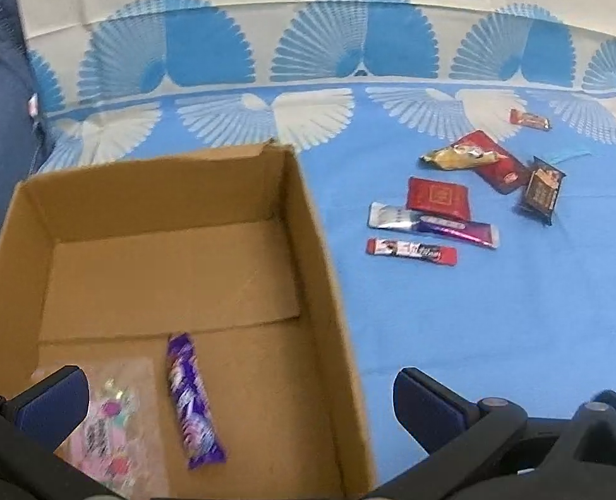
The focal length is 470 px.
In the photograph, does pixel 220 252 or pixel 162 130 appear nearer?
pixel 220 252

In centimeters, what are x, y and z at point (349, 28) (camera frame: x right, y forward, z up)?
(7.1, 66.3, 33.8)

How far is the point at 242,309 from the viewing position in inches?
17.71

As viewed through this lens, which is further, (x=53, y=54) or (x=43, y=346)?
(x=53, y=54)

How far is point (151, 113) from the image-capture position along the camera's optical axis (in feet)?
2.238

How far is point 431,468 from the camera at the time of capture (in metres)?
0.072

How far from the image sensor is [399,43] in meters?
0.689

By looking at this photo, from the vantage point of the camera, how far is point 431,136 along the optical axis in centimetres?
66.4

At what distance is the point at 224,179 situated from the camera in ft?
1.543

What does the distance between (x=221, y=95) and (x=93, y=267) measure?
0.363 metres

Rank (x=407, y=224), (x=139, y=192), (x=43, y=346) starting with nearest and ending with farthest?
1. (x=43, y=346)
2. (x=139, y=192)
3. (x=407, y=224)

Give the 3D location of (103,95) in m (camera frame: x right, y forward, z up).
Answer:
(-0.310, 0.651, 0.243)

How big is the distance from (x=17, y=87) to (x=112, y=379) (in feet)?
1.526

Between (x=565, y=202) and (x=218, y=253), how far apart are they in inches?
18.71

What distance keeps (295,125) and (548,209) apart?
1.238 feet

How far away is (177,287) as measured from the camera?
46.3 cm

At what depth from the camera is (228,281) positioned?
18.52 inches

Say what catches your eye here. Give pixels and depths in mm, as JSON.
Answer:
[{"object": "cardboard box", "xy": [156, 278], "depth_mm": 469}, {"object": "purple bar", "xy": [194, 420], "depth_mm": 350}]
